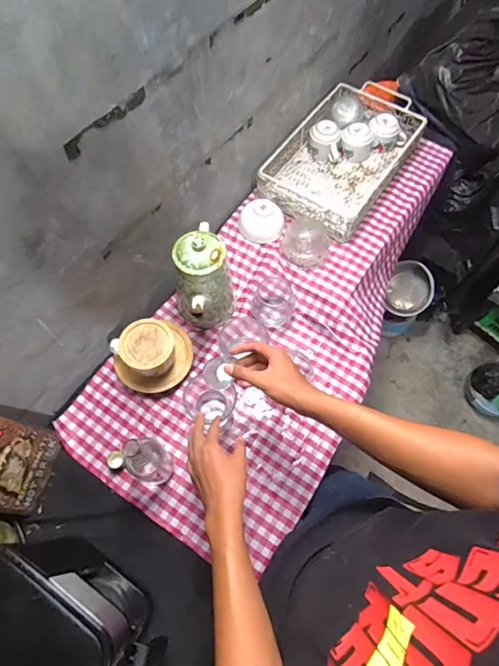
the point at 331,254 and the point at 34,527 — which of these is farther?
the point at 331,254

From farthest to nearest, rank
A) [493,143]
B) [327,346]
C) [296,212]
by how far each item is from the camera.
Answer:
[493,143], [296,212], [327,346]

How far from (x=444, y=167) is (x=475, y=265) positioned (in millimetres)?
365

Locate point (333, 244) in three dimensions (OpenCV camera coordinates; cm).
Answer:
(19.7, -20.7, 92.1)

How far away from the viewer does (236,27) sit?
2.098 ft

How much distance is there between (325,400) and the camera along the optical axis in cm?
50.7

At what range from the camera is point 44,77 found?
42.5 centimetres

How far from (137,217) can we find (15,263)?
23.2cm

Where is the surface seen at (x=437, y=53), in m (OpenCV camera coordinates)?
(0.471, -0.699, 0.982)

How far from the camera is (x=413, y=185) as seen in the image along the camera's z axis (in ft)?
3.328

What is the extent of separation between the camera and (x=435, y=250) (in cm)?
137.7

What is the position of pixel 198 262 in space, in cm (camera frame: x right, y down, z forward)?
(-9.0, -12.5, 69.6)

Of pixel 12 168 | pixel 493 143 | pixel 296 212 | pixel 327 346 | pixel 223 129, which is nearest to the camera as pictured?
pixel 12 168

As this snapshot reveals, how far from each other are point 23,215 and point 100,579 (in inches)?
21.28

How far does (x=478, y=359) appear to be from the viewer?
1.677 meters

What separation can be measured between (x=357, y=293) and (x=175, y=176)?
461 mm

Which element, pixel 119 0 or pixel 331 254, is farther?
pixel 331 254

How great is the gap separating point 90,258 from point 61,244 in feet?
0.241

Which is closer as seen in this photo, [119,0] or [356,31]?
[119,0]

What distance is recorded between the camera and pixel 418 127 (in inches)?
40.33

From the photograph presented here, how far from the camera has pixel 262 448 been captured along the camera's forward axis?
2.488 feet

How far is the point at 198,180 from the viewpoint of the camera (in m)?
0.784

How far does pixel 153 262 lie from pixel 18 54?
436mm
